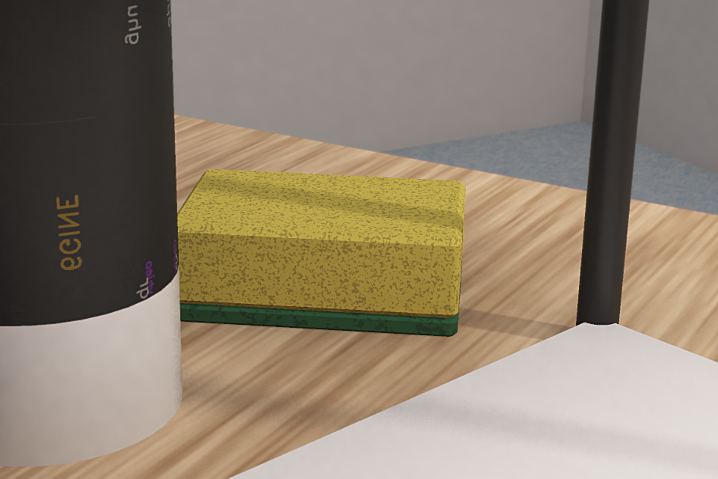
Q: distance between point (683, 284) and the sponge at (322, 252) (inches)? 5.3
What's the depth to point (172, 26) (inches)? 126.3
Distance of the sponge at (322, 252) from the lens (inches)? 16.7
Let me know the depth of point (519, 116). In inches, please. 150.5
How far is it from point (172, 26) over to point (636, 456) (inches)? 116.5
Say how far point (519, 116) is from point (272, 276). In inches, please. 135.6
